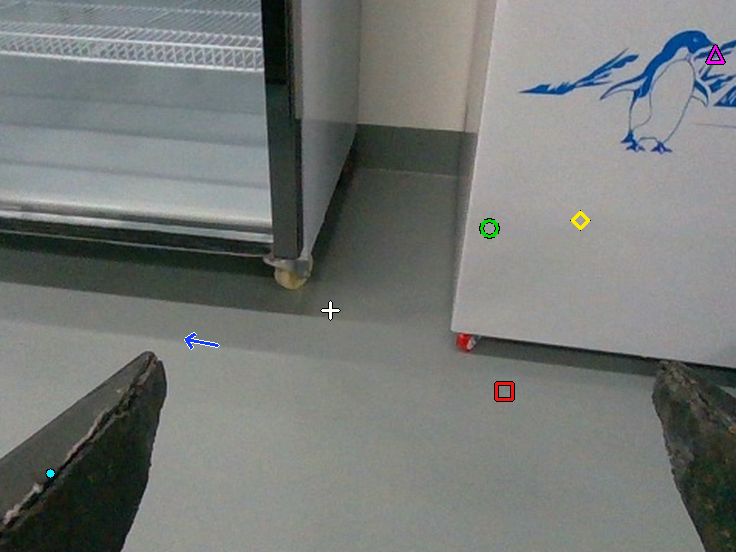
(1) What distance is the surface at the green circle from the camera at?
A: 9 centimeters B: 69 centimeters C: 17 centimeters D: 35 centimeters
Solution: B: 69 centimeters
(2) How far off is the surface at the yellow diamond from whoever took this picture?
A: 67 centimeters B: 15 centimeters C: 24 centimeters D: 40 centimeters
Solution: A: 67 centimeters
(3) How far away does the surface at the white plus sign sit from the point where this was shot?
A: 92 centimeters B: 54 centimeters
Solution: A: 92 centimeters
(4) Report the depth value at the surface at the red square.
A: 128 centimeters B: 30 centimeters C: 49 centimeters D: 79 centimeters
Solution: D: 79 centimeters
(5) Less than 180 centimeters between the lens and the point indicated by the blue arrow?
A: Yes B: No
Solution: A: Yes
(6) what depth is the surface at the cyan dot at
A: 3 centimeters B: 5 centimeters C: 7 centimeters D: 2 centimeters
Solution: C: 7 centimeters
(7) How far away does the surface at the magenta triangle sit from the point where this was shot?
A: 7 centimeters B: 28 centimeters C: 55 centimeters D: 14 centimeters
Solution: C: 55 centimeters
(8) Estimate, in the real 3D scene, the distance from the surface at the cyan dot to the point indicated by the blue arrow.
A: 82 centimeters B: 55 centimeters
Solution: A: 82 centimeters
